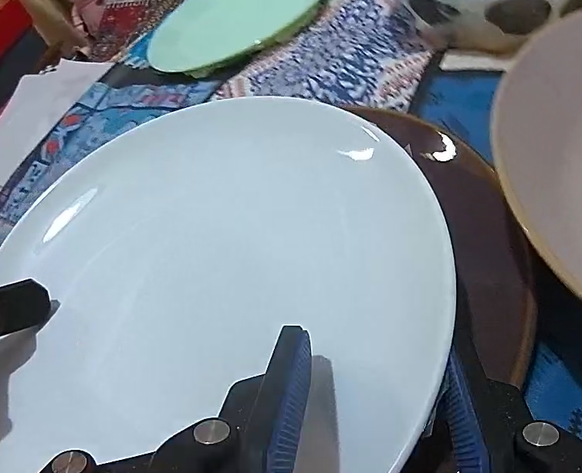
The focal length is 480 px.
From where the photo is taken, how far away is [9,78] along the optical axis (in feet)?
3.133

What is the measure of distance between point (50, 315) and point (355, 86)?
0.181 m

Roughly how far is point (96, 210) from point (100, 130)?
0.672ft

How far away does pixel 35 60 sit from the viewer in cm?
101.1

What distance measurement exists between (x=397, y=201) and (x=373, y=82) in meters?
0.113

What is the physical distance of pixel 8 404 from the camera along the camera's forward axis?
156 millimetres

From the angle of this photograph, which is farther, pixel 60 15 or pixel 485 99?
pixel 60 15

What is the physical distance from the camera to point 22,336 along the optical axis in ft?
0.579

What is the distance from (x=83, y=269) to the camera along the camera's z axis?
19.5 cm

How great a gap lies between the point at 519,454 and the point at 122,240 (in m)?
0.172

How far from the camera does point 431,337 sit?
11.2cm

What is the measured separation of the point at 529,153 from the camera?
131 mm

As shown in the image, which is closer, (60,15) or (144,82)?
(144,82)

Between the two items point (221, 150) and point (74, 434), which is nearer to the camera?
point (74, 434)

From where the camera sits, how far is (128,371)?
162 mm

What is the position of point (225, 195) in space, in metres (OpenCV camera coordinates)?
(-0.026, -0.016, 0.185)

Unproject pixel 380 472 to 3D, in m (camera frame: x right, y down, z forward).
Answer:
(0.019, 0.055, 0.100)

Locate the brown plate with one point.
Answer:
[492, 272]
